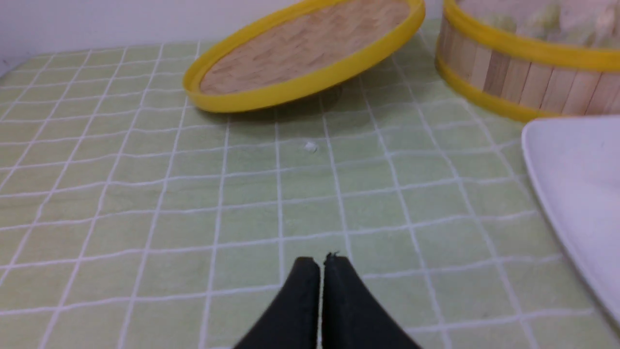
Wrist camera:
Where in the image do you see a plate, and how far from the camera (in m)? 576,183, 0.337 meters
